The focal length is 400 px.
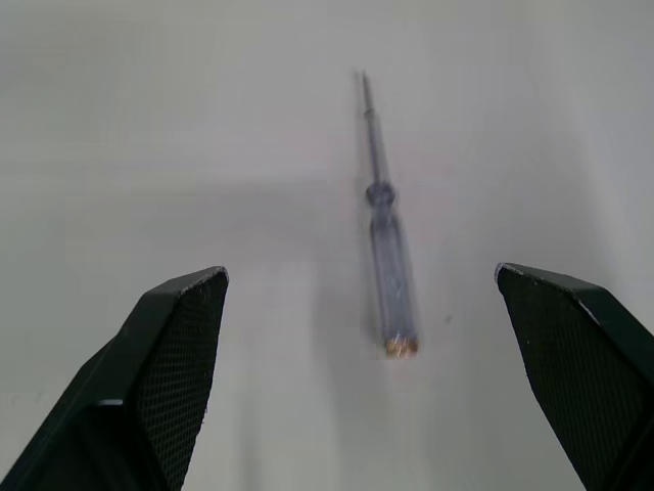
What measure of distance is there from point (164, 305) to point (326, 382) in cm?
9.9

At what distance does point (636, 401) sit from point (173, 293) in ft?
0.252

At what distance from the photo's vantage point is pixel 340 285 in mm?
166

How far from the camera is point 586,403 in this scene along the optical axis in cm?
6.8

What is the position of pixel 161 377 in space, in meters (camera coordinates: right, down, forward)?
(-0.027, 0.021, 0.064)

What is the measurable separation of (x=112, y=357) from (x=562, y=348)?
0.078 metres

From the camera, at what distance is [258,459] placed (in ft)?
0.457

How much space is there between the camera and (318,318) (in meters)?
0.161

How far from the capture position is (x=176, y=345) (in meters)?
0.069

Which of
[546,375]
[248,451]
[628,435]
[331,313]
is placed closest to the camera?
[628,435]

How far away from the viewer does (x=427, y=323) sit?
165mm

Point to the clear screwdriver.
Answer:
(388, 275)

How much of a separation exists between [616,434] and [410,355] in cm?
10.1

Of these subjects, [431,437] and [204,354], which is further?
[431,437]

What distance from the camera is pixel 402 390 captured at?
0.156 meters

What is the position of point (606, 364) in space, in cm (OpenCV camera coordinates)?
(4.4, 1.9, 6.3)

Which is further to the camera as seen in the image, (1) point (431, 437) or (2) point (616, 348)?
(1) point (431, 437)

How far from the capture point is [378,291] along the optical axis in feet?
0.550
